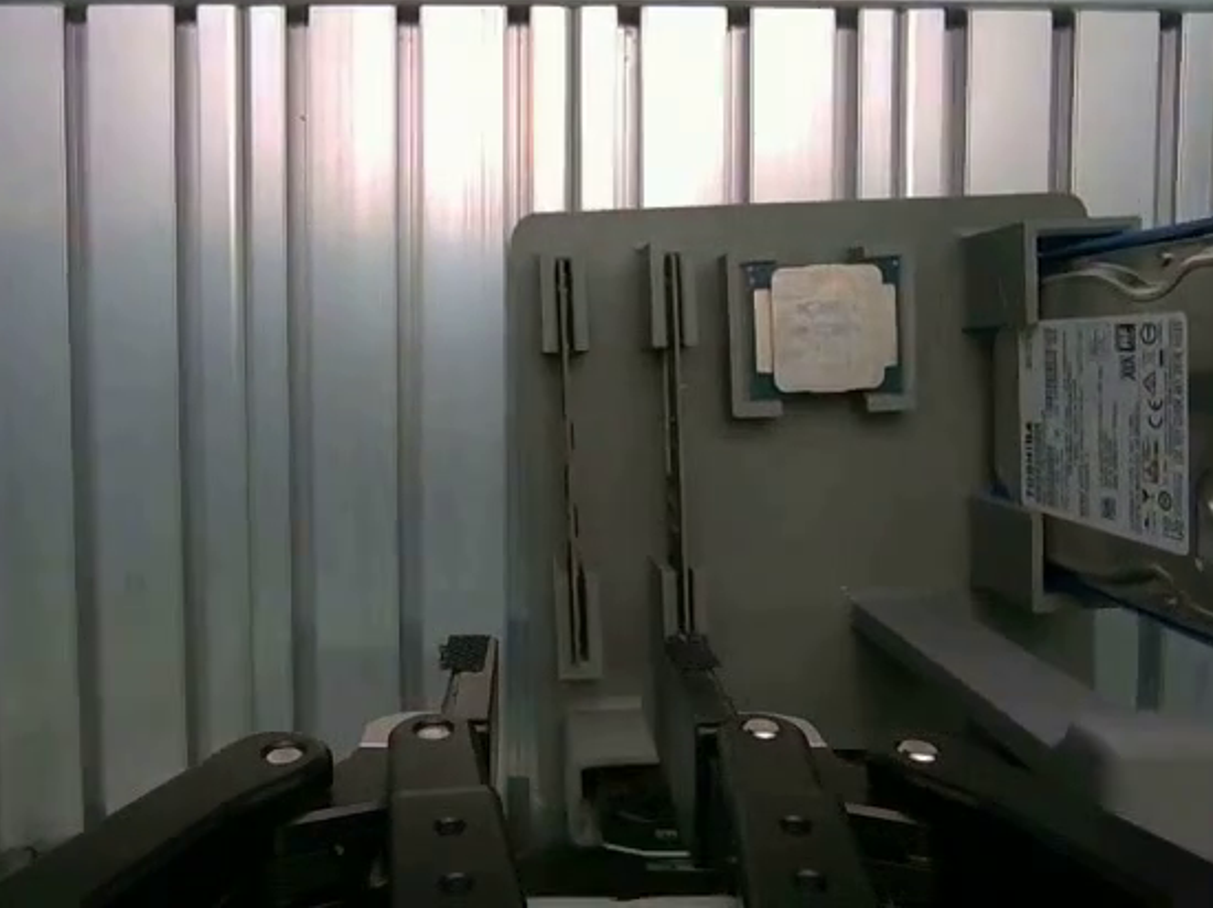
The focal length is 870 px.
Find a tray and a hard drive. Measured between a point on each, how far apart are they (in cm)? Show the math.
Tray: pixel (803, 536), depth ≈ 30.9 cm
Hard drive: pixel (1123, 448), depth ≈ 23.7 cm
Offset across the image ≈ 7.6 cm
Depth offset = 30.9 - 23.7 = 7.2 cm
Distance = √(offset across the image² + depth offset²) = √(7.6² + 7.2²) = 10.5 cm
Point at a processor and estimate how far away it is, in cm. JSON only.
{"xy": [825, 322], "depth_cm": 29.4}
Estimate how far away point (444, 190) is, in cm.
31.3
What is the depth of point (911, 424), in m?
0.308
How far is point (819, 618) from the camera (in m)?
0.311
